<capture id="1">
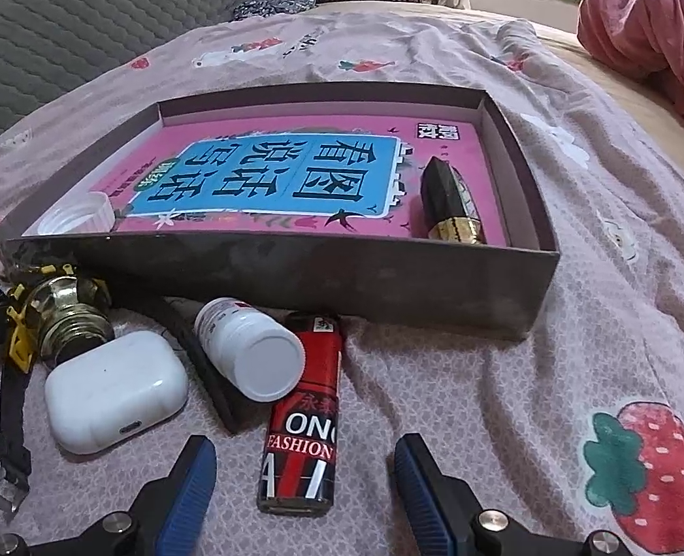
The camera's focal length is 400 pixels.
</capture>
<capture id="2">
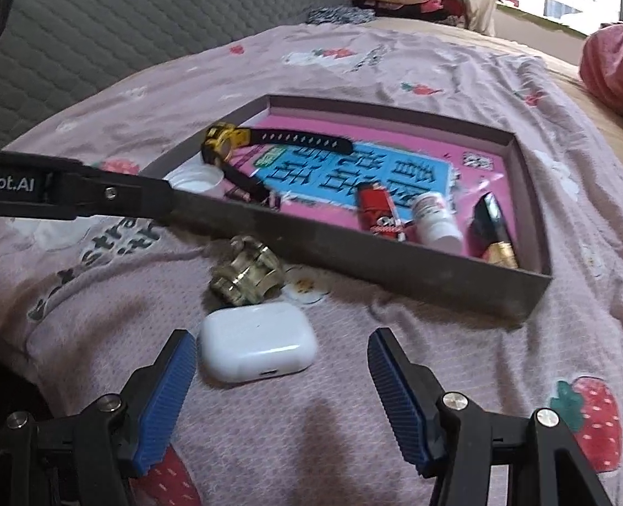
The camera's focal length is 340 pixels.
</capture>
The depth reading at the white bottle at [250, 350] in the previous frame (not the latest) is 12 cm.
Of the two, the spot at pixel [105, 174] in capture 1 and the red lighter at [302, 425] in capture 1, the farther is the spot at pixel [105, 174] in capture 1.
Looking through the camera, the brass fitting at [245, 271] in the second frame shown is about 19 cm away.
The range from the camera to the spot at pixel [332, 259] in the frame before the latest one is 14 cm.
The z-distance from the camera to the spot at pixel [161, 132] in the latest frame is 38 cm.
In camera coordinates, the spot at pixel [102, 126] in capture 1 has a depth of 40 cm.
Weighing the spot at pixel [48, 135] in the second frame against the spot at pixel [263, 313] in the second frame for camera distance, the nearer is the spot at pixel [263, 313] in the second frame.
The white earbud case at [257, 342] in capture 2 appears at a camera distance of 16 cm.
